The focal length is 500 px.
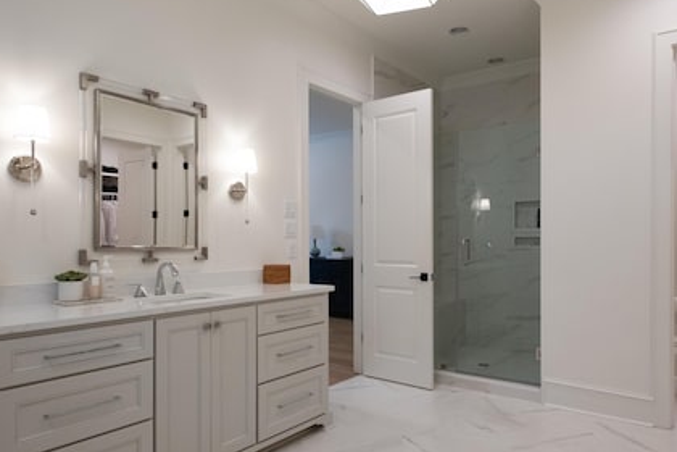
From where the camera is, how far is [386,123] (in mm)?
3945

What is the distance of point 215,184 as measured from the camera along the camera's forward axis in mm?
3026

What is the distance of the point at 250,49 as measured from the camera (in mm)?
3243

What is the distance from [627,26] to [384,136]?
5.93ft

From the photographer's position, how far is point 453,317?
15.4 feet

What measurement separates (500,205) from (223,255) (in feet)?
9.14

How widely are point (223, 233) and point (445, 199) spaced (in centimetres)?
269

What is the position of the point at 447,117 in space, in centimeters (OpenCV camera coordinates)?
(116, -114, 521)

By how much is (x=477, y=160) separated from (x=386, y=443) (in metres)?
3.05

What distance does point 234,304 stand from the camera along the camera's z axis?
2442 millimetres

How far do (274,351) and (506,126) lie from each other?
3.24m

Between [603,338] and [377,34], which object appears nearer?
[603,338]

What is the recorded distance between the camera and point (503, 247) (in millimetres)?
4610

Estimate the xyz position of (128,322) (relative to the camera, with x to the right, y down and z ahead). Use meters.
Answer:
(-0.82, 0.38, 2.06)

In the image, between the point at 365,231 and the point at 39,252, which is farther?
the point at 365,231

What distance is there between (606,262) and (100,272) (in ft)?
9.25

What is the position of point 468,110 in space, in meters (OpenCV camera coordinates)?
(1.36, -1.19, 5.11)

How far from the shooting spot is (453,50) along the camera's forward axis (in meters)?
4.44

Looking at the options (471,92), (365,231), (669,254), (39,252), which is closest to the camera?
(39,252)

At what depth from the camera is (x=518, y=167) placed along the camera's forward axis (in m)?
4.57

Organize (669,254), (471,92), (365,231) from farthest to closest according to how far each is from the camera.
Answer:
(471,92)
(365,231)
(669,254)

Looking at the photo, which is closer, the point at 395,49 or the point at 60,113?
the point at 60,113

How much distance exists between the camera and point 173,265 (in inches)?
108
